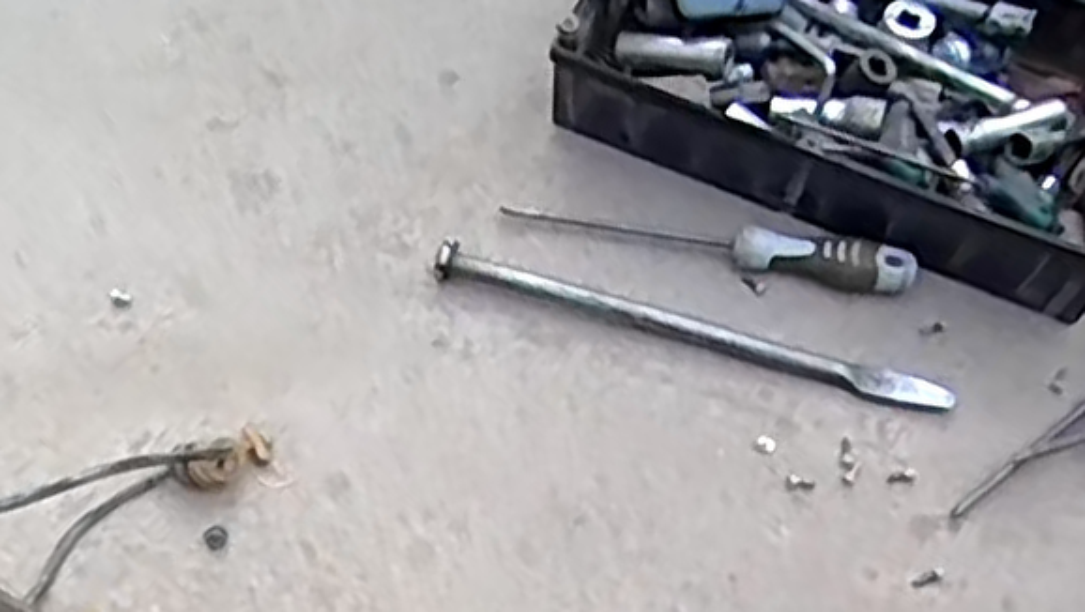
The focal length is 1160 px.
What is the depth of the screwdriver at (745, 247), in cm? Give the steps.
Edges: (498, 210), (917, 263)
Actual span parallel to the image plane ≈ 25.8 cm
Span in the image = √((917 - 498)² + (263 - 210)²) = 422 px
Depth = focal length · actual span / span in the image = 1160 · 25.8 / 422 = 70.9 cm
